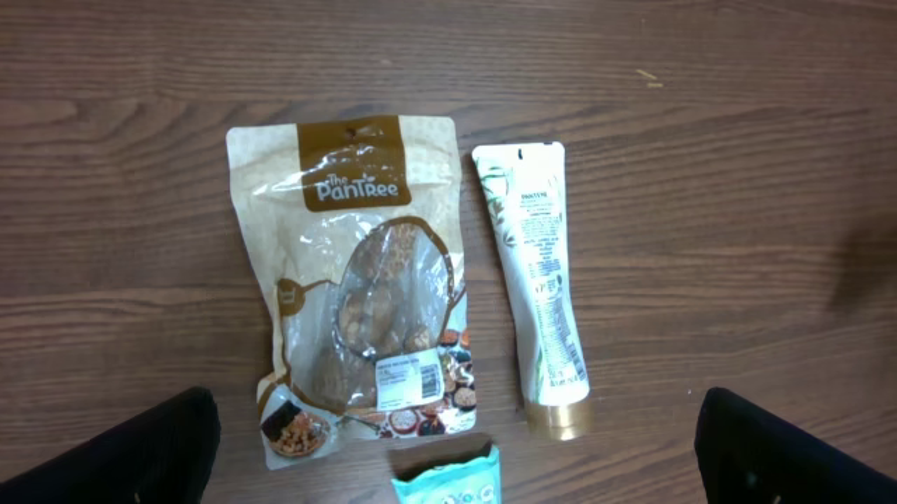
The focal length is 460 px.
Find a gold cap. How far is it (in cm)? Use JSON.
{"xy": [558, 422], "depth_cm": 31.1}
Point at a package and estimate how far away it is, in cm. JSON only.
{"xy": [346, 186], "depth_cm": 29.6}
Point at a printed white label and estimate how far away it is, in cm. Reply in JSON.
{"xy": [409, 373], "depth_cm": 31.5}
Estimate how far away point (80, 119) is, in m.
0.289
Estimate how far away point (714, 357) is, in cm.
39.1
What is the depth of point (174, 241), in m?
0.303
